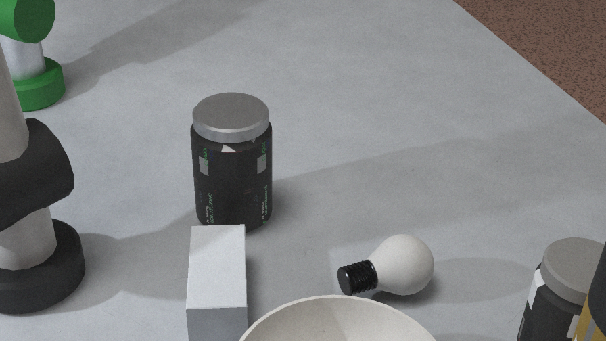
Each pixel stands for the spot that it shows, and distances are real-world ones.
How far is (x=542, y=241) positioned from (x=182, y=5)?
68.2 cm

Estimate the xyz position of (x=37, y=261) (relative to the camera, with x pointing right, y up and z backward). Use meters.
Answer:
(-0.220, -0.075, -0.621)

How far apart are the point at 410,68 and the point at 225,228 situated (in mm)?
445

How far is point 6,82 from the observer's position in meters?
0.552

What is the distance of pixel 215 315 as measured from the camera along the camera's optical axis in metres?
0.582

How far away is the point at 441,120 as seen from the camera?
89.3cm

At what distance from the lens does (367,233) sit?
28.34 inches

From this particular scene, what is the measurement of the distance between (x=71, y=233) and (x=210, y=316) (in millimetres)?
161

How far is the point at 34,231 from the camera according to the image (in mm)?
605

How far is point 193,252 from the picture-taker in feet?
2.057

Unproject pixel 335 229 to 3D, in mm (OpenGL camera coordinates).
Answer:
(31, -57, -723)

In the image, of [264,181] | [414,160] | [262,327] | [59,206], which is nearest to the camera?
[262,327]

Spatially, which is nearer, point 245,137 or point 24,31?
point 245,137

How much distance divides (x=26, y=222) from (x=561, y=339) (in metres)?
0.410

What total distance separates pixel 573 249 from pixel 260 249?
29.2 centimetres

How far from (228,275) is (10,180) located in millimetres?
182

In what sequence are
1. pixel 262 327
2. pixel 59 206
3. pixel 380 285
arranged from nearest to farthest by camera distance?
pixel 262 327 → pixel 380 285 → pixel 59 206

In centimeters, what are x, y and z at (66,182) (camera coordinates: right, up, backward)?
(-18.9, -0.9, -60.0)

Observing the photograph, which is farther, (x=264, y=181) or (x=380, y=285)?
(x=264, y=181)

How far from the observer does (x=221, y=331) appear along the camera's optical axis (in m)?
0.593

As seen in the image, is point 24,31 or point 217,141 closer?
point 217,141

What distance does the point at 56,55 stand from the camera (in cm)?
100.4

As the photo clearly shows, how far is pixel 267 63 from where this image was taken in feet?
3.285
